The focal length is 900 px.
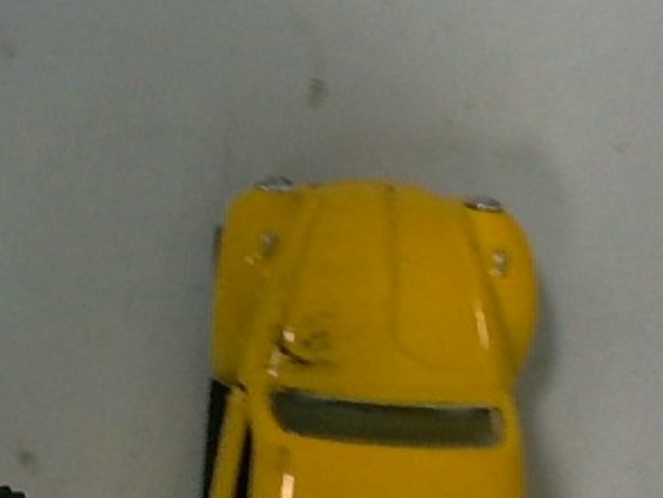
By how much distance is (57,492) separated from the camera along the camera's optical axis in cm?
14.1

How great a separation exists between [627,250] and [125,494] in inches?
3.86

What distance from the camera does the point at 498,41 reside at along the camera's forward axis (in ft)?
0.56

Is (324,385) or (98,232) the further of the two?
(98,232)

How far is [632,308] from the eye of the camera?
164mm

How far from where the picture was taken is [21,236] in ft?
0.49

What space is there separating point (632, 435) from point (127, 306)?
90 millimetres

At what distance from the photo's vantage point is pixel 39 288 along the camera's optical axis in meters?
0.15

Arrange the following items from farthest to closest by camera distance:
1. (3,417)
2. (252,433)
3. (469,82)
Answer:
(469,82) → (3,417) → (252,433)

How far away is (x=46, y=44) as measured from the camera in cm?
15.6

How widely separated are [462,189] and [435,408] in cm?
5.7

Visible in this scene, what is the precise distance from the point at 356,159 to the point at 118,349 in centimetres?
5.3

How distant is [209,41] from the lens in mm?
162

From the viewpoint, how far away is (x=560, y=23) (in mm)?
174

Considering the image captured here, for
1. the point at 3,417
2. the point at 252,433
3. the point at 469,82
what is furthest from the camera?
the point at 469,82

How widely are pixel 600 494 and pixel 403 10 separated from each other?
93 millimetres

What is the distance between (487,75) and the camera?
16.9 cm

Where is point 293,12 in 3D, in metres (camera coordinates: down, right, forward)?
(-0.043, -0.007, 0.166)

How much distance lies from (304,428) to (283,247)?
0.03m

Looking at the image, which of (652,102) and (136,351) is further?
(652,102)

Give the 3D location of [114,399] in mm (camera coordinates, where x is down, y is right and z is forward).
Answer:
(25, -36, 145)

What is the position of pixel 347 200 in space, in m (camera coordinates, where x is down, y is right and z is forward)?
(-0.007, 0.002, 0.127)
